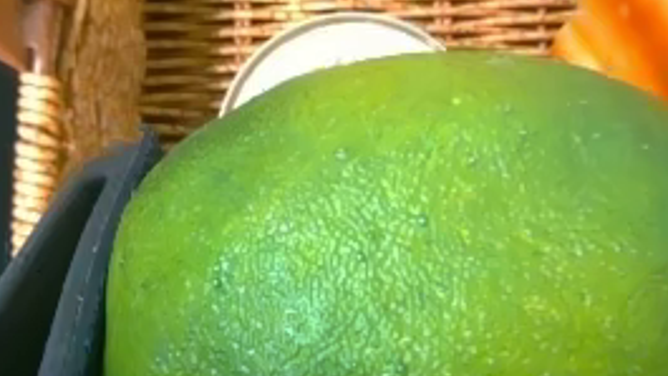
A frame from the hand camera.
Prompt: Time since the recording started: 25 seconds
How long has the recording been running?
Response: It has been running for 25 seconds.

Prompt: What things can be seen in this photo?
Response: Large green fruit, wicker basket, white round object, orange object, dark gripper part

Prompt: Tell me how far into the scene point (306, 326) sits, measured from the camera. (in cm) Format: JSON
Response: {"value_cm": 7.6}

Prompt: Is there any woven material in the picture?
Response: Yes, there is woven wicker in the background.

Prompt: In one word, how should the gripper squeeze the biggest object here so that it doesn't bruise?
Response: Gently

